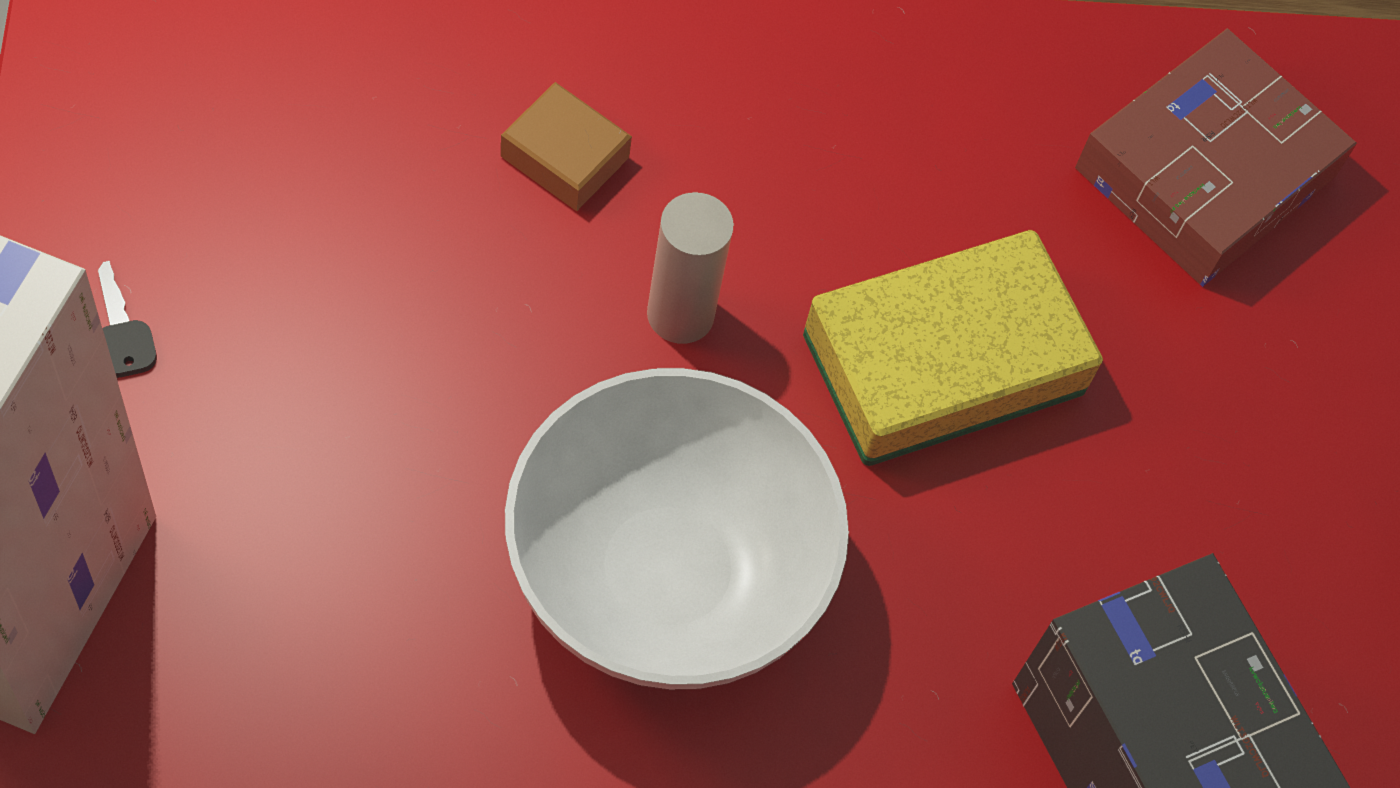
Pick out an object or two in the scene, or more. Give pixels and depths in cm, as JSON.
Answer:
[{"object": "bowl", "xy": [676, 528], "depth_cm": 85.1}, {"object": "block", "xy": [565, 146], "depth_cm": 90.6}]

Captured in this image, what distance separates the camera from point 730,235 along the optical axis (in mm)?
836

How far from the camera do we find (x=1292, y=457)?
89.5 cm

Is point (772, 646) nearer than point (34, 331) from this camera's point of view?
No

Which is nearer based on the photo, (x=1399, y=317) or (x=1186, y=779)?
(x=1186, y=779)

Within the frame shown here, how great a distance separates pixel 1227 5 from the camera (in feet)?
4.52

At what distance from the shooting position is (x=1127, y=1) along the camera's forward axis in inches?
54.10

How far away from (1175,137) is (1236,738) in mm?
272

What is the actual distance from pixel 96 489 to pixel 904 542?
0.978 feet

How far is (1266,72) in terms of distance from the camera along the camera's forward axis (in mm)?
945

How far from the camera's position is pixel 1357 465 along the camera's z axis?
0.90m

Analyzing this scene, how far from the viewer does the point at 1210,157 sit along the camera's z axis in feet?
3.03

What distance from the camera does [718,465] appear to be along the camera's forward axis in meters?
0.85

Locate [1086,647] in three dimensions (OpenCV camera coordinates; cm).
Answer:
(13.2, 8.7, 77.7)

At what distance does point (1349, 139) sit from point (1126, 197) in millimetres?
95

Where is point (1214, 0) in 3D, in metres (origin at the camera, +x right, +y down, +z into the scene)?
(0.311, -0.238, 1.373)

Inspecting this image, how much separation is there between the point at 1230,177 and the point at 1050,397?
0.12 m

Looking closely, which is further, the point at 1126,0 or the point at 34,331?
the point at 1126,0
